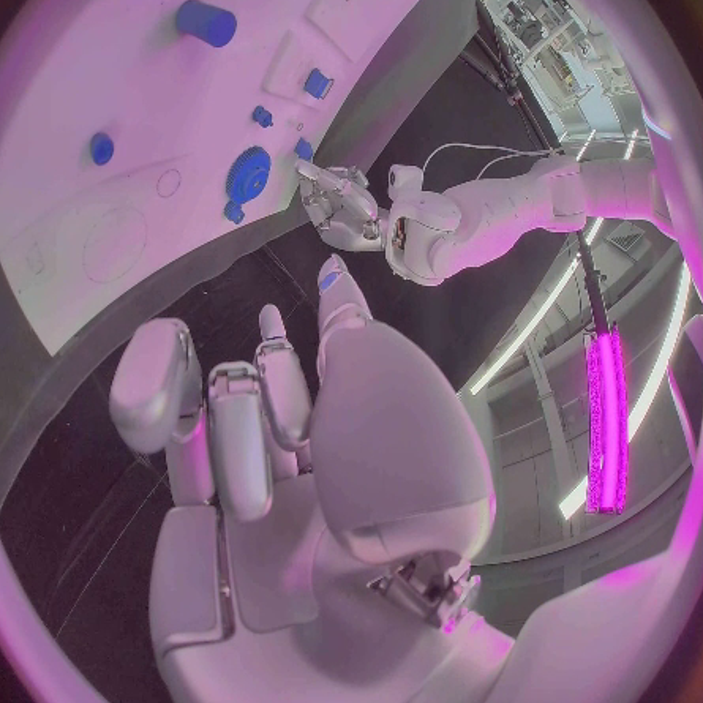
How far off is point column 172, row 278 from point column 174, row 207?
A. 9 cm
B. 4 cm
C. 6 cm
A
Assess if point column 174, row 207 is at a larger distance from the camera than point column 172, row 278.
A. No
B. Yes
A
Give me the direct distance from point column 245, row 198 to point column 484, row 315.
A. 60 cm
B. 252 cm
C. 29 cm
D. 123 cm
D
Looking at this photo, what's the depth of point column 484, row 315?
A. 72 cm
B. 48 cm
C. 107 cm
C
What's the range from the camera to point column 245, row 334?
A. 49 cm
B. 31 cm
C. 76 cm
C
